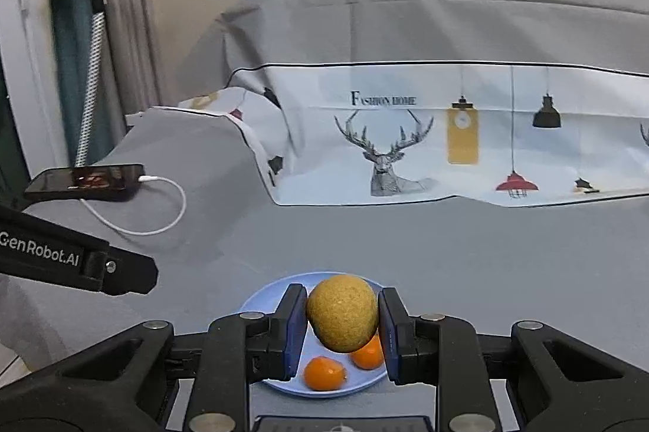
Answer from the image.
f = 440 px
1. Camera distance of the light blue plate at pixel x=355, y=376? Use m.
Around 0.425 m.
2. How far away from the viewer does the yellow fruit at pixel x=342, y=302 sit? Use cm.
Around 12.4 cm.
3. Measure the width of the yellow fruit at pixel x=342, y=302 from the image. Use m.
Around 0.021 m.
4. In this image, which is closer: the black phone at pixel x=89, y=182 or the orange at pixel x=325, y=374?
The orange.
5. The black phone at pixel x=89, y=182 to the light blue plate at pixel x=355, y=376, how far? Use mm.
Around 385 mm.
